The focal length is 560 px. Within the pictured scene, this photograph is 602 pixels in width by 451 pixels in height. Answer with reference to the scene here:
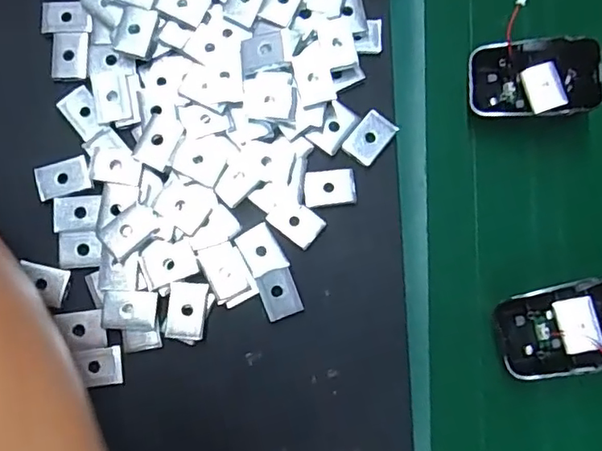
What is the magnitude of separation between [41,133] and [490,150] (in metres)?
0.261

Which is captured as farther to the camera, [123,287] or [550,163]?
[550,163]

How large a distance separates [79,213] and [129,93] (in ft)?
0.237

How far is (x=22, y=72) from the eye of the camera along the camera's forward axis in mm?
318

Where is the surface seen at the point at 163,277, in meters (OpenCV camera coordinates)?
(-0.072, 0.027, 0.296)

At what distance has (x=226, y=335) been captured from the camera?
11.74 inches

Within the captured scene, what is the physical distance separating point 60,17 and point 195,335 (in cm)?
19.9

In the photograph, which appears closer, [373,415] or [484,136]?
[373,415]

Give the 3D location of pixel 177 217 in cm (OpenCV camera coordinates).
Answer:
(-6.5, -0.4, 29.9)

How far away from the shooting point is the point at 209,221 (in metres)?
0.301

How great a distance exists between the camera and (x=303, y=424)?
0.961ft

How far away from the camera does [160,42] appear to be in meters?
0.322

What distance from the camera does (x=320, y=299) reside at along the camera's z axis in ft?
0.999

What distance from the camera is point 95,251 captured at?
11.98 inches

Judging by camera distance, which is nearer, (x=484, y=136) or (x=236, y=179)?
(x=236, y=179)

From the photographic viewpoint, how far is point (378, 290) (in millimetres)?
306

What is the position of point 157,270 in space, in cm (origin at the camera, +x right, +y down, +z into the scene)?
(-7.6, 2.4, 29.7)

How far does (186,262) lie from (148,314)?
33 mm

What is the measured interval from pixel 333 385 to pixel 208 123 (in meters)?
0.156

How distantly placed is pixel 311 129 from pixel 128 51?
11.0 centimetres

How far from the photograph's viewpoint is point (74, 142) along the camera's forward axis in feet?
1.029
